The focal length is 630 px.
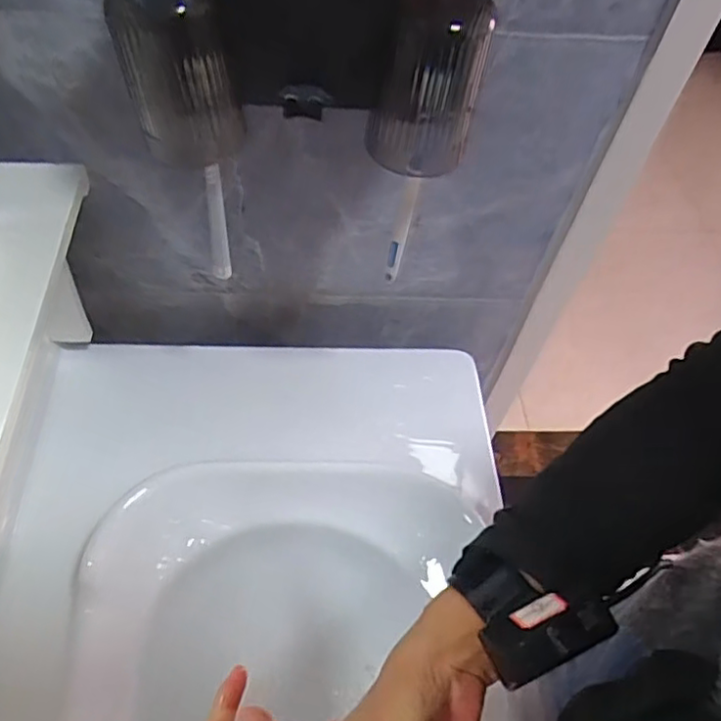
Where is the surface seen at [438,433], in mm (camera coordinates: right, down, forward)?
(83, 79, 671)

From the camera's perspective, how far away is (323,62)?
1.427 feet

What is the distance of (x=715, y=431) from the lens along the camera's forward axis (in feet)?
1.153

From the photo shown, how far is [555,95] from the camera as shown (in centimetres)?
53.8

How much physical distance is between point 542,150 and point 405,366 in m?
0.252

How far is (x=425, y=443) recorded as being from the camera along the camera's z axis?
2.189ft

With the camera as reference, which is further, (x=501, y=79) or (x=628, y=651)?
(x=501, y=79)

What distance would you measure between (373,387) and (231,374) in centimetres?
15.6

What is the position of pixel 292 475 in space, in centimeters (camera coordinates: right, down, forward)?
(-6.2, 10.6, 56.3)

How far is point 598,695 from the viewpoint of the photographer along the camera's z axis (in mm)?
406

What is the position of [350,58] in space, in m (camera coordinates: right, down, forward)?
(-0.007, -0.197, 0.423)

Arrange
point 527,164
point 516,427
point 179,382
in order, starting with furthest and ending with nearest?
point 516,427
point 179,382
point 527,164

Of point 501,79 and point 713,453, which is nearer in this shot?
point 713,453

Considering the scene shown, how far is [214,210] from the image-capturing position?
486 millimetres

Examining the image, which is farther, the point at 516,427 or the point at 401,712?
the point at 516,427

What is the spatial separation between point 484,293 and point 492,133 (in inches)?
8.36

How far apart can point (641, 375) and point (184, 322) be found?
1843 millimetres

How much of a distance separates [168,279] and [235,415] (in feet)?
0.545

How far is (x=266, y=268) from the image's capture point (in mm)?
672

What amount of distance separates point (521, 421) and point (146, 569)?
1.170 m

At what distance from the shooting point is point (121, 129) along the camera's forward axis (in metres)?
0.533

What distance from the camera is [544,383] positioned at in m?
1.988

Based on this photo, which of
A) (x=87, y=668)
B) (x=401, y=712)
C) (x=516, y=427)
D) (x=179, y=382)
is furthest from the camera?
(x=516, y=427)
